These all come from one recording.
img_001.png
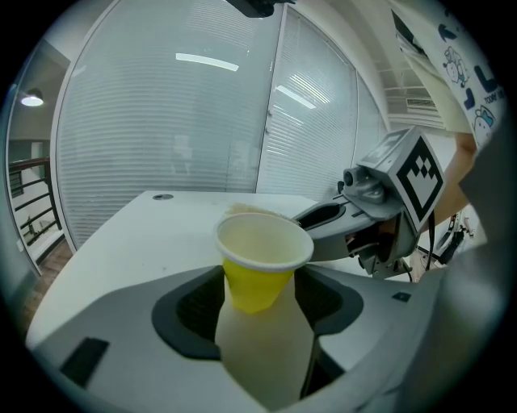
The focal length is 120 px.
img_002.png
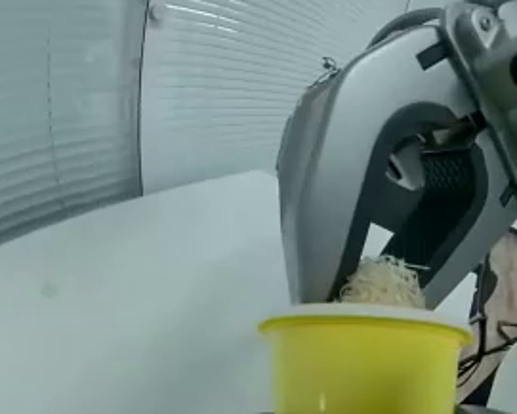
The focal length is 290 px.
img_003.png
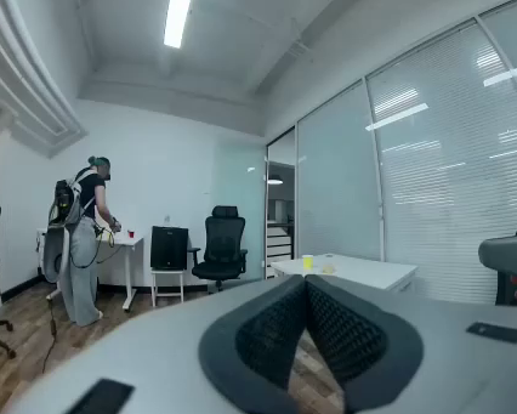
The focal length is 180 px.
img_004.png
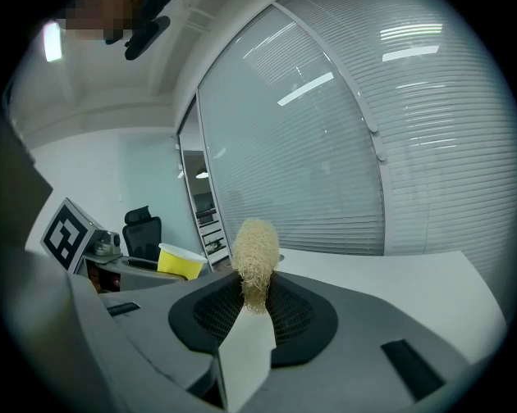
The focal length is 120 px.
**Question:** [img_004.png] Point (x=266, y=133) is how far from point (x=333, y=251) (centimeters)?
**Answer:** 61.1

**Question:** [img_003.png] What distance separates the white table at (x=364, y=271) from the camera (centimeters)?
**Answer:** 93.2

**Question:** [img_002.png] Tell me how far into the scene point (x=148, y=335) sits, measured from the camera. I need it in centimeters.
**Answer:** 28.3

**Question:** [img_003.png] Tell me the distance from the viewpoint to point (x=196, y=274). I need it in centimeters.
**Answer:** 186.2

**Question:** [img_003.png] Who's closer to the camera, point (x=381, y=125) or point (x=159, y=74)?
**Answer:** point (x=381, y=125)

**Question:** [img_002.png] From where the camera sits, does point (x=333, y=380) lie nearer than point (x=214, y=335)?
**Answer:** yes

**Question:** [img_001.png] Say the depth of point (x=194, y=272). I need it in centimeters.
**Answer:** 8.2

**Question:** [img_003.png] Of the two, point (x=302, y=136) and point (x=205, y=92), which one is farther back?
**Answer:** point (x=205, y=92)

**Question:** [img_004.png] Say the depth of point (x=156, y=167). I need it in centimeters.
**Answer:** 136.7

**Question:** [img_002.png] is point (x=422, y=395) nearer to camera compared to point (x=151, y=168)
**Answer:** yes

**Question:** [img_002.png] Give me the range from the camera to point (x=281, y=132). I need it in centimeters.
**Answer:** 86.7

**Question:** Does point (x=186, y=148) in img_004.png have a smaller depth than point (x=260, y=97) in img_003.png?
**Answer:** yes

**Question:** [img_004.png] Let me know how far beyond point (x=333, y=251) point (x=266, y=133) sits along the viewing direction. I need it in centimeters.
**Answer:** 10.3

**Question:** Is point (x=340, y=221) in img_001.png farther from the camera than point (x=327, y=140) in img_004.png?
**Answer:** no

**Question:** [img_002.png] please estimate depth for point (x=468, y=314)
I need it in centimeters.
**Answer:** 32.9

